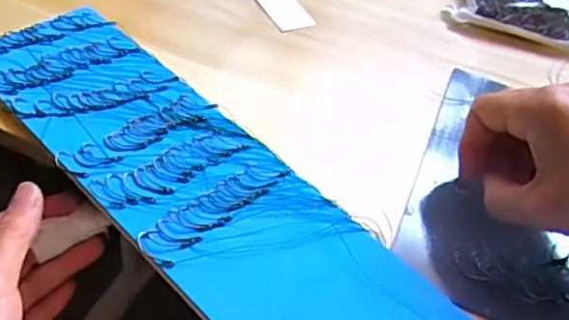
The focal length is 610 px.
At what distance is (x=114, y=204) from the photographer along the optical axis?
318mm

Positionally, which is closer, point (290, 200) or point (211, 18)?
point (290, 200)

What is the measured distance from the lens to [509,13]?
1.646ft

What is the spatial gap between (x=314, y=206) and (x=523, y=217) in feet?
0.349

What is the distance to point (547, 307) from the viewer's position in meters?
0.325

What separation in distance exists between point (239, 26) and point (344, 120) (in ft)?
0.377

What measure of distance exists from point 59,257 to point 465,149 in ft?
0.825

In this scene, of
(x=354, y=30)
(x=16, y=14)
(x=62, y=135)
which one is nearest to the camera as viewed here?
(x=62, y=135)

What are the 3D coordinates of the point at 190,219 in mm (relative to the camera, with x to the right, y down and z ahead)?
(-50, 32, 318)

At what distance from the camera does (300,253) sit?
312 mm

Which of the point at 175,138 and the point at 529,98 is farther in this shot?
the point at 175,138

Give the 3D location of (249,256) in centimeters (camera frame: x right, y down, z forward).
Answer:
(-1.8, 4.9, 30.9)

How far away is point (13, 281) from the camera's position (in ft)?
0.935

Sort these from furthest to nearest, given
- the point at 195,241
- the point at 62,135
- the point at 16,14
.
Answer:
1. the point at 16,14
2. the point at 62,135
3. the point at 195,241

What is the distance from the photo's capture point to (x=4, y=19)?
427mm

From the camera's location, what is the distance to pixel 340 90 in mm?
439

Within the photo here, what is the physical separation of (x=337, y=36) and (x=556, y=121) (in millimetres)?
206

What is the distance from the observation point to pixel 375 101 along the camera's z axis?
0.431 metres

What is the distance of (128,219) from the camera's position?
0.313 m

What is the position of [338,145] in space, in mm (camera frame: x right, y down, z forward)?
(36, -10, 408)

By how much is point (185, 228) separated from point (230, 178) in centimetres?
4.3

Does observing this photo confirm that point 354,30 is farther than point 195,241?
Yes
